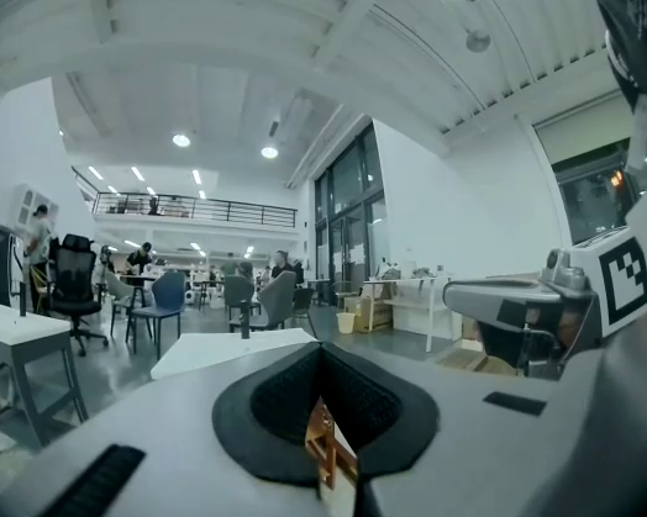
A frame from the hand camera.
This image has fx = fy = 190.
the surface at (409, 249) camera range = 275.6 centimetres
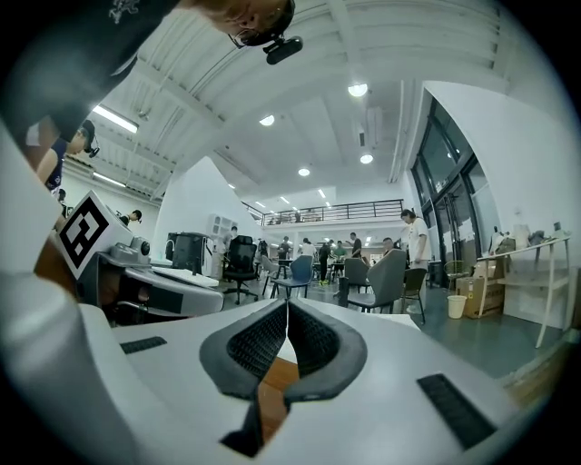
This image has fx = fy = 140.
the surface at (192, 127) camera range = 156.8 centimetres
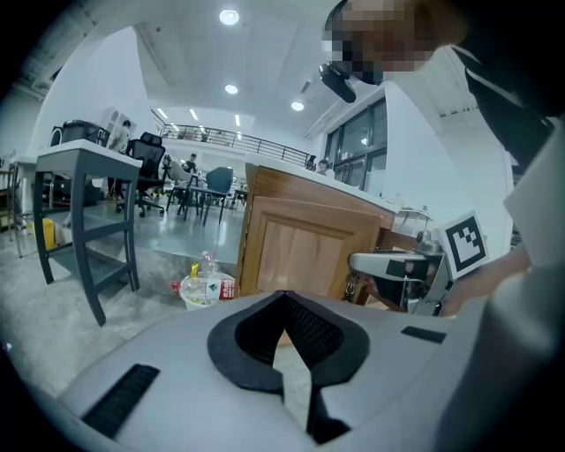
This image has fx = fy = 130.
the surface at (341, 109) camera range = 377.4 centimetres
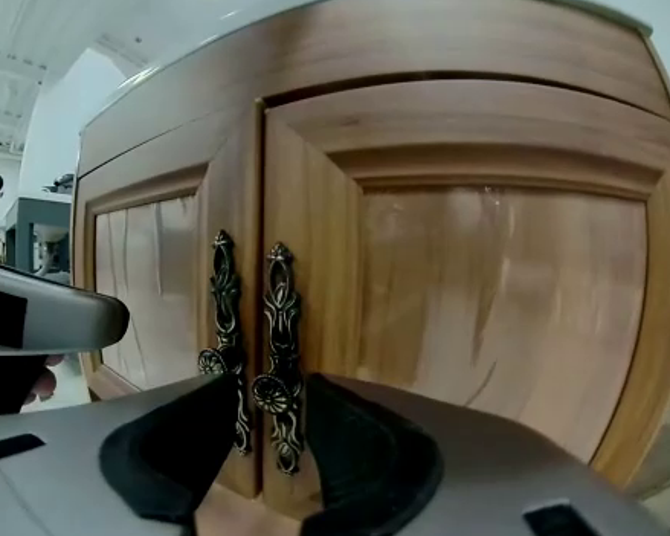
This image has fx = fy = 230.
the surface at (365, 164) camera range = 10.4 centimetres
